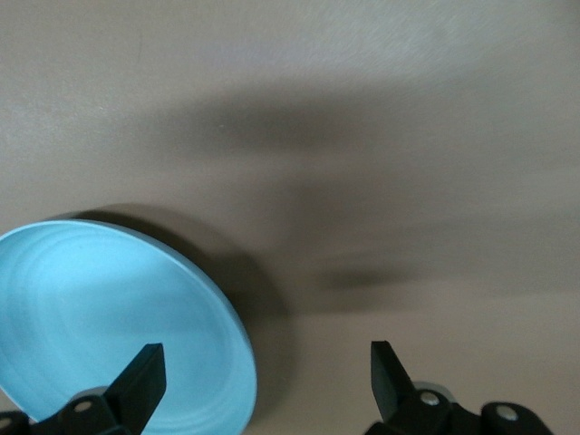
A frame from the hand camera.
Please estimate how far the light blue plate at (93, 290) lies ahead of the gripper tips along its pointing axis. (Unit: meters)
0.073 meters

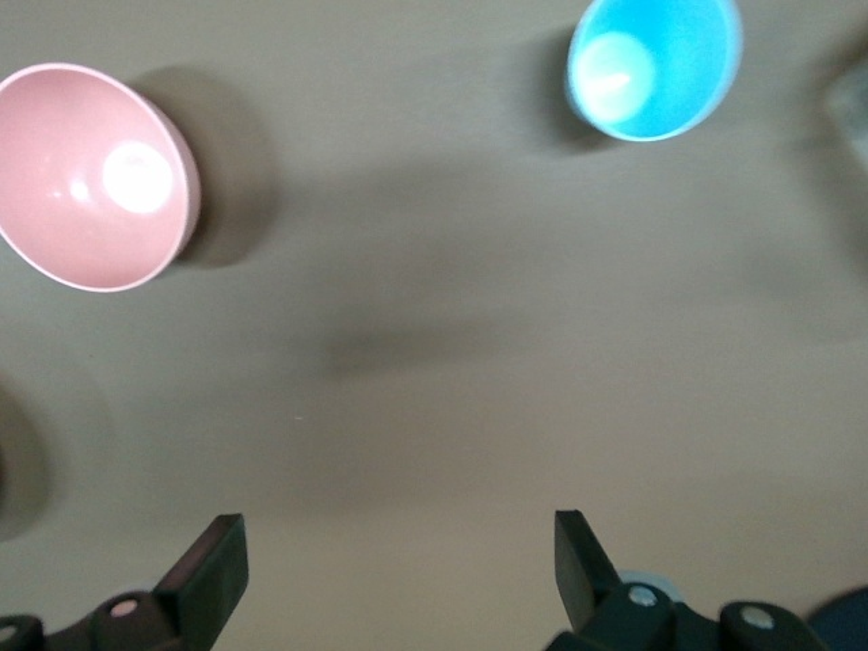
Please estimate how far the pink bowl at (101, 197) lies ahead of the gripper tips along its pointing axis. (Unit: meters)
0.215 meters

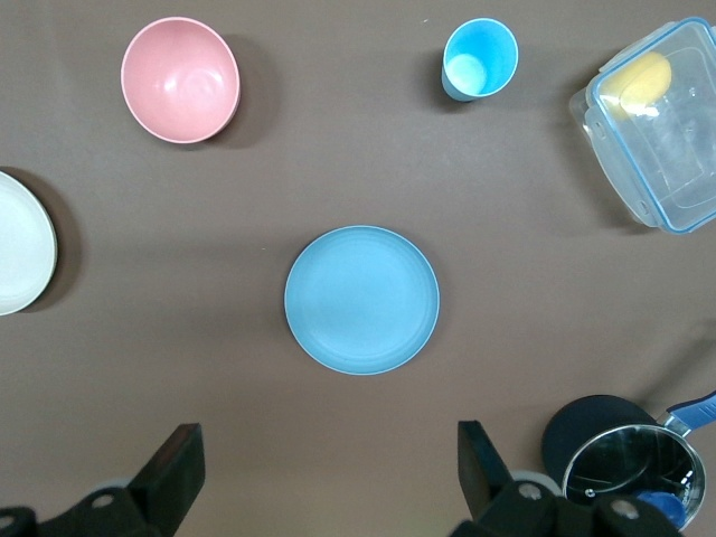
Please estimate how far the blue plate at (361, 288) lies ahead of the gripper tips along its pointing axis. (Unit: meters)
0.409 meters

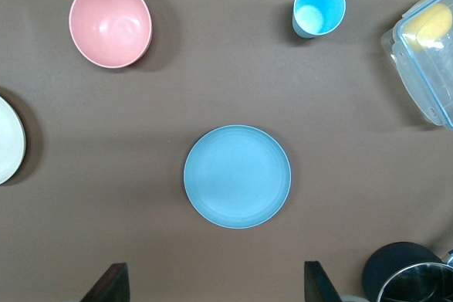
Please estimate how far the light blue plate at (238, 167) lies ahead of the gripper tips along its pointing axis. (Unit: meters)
0.406 meters

